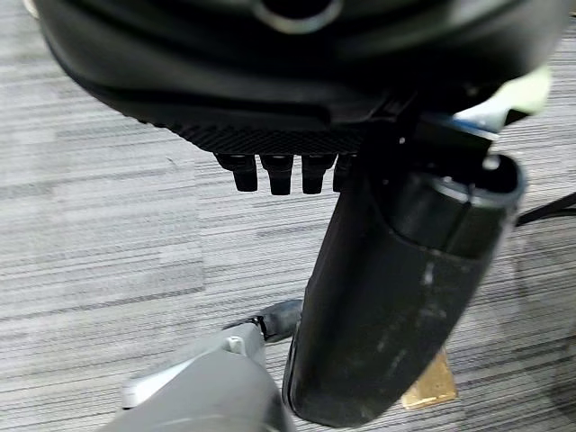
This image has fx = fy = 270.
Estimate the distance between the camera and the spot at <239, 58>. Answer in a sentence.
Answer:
Seen from the camera, the spot at <239, 58> lies at a depth of 0.045 m.
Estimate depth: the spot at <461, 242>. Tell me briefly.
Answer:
The spot at <461, 242> is at a depth of 0.046 m.
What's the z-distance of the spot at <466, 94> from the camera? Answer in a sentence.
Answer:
Seen from the camera, the spot at <466, 94> lies at a depth of 0.049 m.
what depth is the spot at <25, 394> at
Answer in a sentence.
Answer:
The camera is separated from the spot at <25, 394> by 0.515 m.
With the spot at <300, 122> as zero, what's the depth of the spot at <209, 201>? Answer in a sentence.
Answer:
Along the optical axis, the spot at <209, 201> lies beyond the spot at <300, 122> by 0.582 m.
